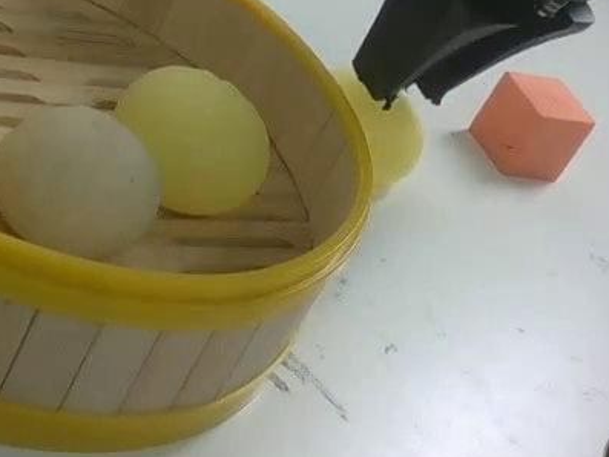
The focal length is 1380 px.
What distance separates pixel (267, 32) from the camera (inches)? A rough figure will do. About 20 inches.
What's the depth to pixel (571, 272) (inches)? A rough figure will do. The depth is 24 inches.
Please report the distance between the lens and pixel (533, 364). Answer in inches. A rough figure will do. Roughly 21 inches from the viewpoint.
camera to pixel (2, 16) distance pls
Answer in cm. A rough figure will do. Somewhere near 50 centimetres.
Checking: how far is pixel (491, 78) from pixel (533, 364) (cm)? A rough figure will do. It comes to 24 centimetres.
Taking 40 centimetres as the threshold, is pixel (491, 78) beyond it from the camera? yes
